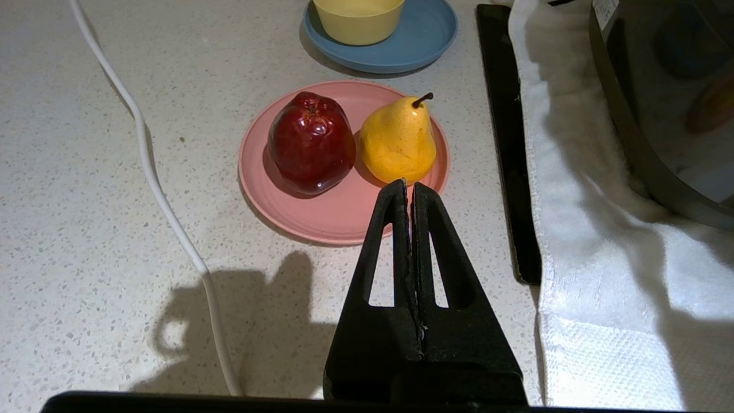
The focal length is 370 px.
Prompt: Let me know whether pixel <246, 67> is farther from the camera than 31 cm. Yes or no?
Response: Yes

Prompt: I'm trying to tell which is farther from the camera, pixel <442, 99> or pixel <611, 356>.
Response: Pixel <442, 99>

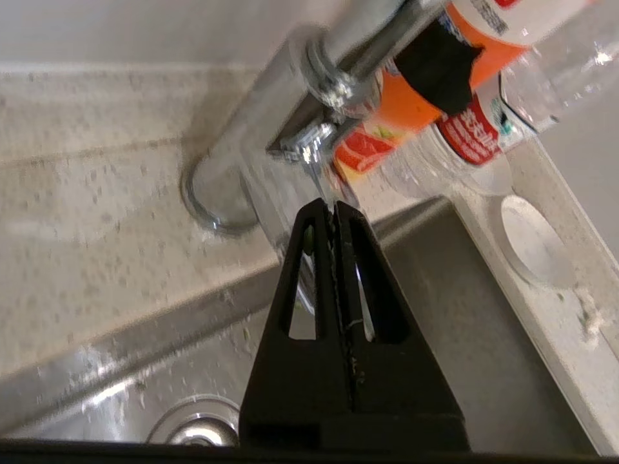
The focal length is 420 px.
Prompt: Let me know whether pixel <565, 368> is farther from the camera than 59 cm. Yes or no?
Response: No

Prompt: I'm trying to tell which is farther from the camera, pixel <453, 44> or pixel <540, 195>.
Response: Pixel <540, 195>

